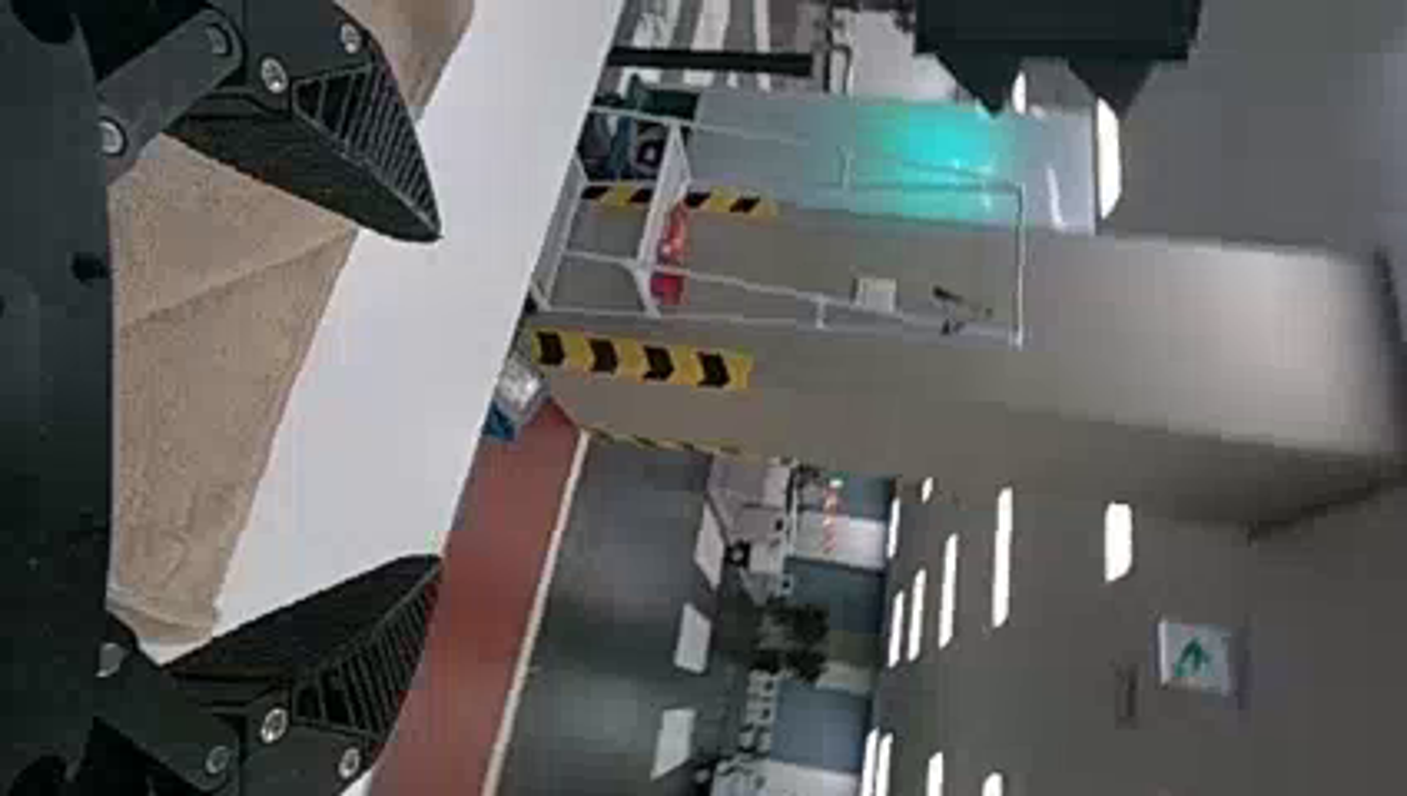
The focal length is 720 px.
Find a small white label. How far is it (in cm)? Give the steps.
Pixel: (1192, 645)
Edges: (1159, 658), (1232, 658)
Span in the image = 1232 - 1159 = 73 px
True span ~ 25.6 cm
Depth = focal length * true span / span in the image = 720 * 25.6 / 73 = 252.5 cm
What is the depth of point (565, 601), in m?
3.437
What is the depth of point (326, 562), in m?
0.438
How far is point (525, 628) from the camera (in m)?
3.046
